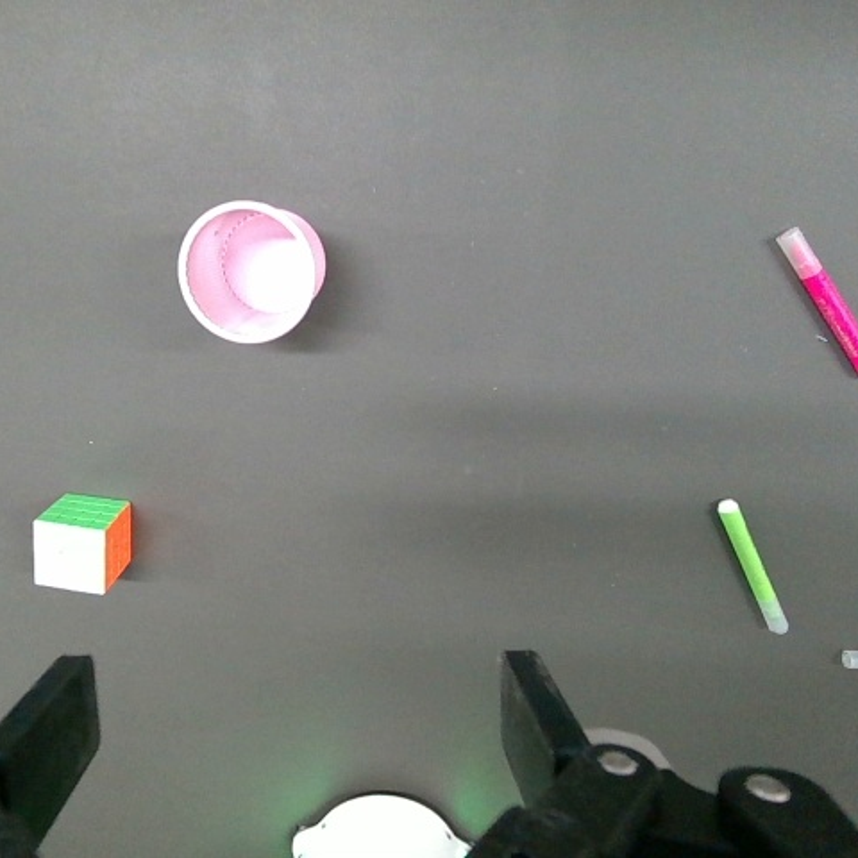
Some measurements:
Tell me the end-effector-frame translation to the pale pink cup located at column 251, row 263. -> Left: 6.2 cm, then up: 16.2 cm, then forward: 38.1 cm
